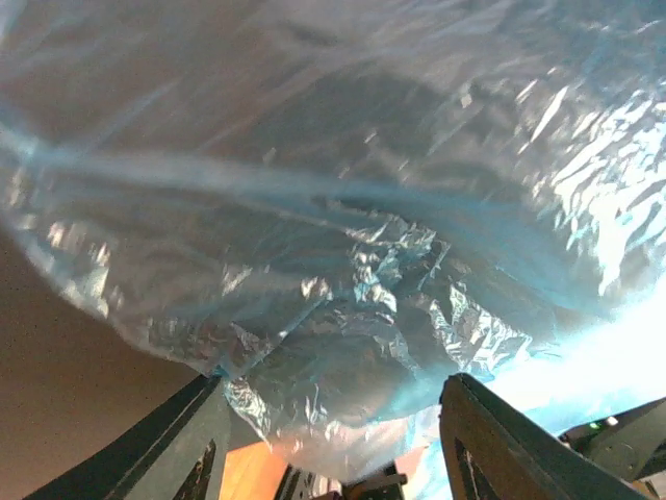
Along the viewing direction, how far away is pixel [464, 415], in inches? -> Roughly 3.1 inches from the viewpoint.
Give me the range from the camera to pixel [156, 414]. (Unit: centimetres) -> Estimated at 7.0 centimetres.
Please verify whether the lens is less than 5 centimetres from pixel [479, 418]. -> No
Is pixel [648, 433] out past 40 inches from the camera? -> No
